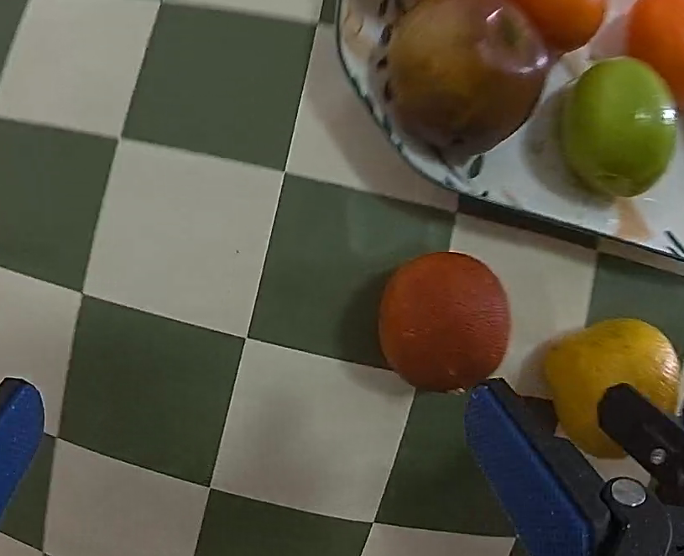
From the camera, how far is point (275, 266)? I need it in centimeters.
22.7cm

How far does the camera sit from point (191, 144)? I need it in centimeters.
22.3cm

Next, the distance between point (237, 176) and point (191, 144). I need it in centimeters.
2.7cm

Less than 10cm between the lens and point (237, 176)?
no

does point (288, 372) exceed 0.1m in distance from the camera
yes

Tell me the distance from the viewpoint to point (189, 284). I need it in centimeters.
22.3cm

